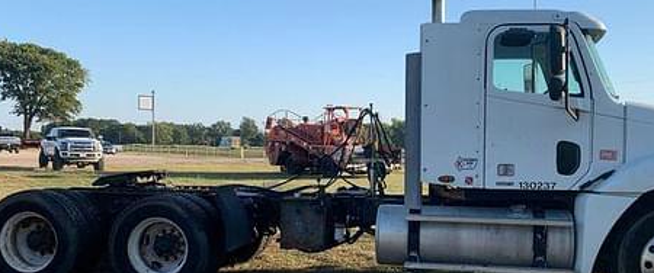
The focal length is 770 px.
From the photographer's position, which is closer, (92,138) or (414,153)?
(414,153)

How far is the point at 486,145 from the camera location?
6.95 meters

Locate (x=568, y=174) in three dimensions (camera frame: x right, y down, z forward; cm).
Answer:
(220, 35, 684)

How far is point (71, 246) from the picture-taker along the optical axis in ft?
24.4

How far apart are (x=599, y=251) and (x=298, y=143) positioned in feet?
59.4

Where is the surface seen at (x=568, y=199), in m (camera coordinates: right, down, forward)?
(2.27, 0.59, 7.05)

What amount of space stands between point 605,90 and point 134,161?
3985cm

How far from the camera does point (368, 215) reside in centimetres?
786

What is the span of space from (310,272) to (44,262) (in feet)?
8.92

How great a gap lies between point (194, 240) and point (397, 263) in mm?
1897

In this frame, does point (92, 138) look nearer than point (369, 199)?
No

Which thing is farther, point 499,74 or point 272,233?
point 272,233

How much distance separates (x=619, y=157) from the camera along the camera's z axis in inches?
266

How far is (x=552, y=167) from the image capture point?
6860mm

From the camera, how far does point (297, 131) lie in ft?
79.6

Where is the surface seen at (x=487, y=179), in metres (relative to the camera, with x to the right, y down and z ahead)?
(1.48, 0.40, 6.98)

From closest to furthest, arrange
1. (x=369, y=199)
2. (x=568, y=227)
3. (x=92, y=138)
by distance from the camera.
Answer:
1. (x=568, y=227)
2. (x=369, y=199)
3. (x=92, y=138)

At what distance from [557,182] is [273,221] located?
2971mm

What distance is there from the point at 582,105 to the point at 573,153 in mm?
447

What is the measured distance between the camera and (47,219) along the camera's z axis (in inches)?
298

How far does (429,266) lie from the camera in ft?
22.5

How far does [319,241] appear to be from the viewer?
7.73 m

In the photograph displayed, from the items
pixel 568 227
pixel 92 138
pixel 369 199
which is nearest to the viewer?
pixel 568 227
